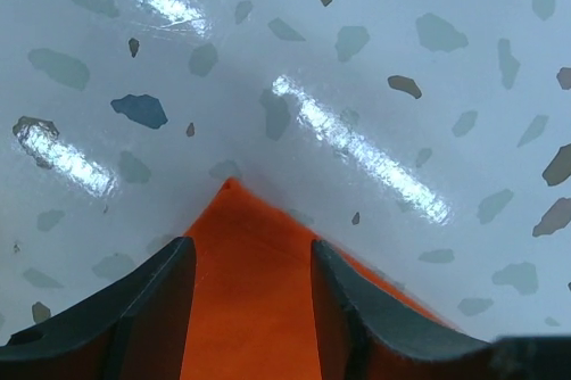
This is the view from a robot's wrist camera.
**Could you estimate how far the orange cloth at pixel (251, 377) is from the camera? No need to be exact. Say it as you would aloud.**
nineteen centimetres

